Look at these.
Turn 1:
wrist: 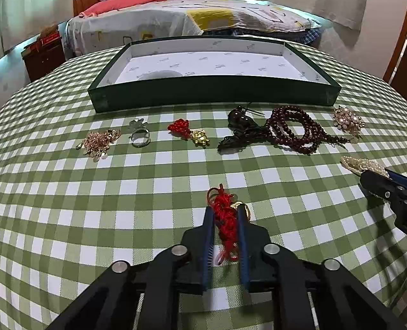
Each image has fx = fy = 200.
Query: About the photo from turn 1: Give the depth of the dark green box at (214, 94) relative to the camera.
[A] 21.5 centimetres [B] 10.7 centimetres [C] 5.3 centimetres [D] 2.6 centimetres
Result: A
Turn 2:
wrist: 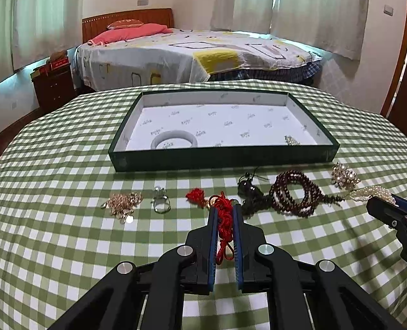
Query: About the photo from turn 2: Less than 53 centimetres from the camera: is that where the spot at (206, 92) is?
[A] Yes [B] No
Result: A
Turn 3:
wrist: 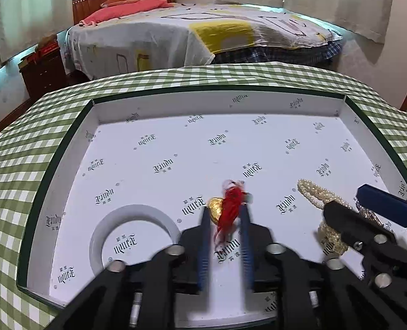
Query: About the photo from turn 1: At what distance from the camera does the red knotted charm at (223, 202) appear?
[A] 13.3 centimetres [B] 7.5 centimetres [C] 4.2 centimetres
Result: A
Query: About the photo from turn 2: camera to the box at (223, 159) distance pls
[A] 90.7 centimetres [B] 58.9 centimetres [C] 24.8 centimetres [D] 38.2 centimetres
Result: C
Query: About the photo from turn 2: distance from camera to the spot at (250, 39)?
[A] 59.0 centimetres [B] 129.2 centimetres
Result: B
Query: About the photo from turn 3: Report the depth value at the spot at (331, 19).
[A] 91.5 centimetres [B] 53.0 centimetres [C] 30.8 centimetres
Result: A
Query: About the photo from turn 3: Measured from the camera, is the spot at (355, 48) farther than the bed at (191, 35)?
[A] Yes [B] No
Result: A
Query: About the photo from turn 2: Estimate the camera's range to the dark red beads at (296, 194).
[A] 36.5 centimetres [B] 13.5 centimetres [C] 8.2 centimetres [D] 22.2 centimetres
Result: D
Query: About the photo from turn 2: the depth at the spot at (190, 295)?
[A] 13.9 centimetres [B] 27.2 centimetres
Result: A
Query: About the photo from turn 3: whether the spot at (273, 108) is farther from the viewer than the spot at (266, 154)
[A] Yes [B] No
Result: A
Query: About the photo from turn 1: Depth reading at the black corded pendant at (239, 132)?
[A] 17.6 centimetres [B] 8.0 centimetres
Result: A
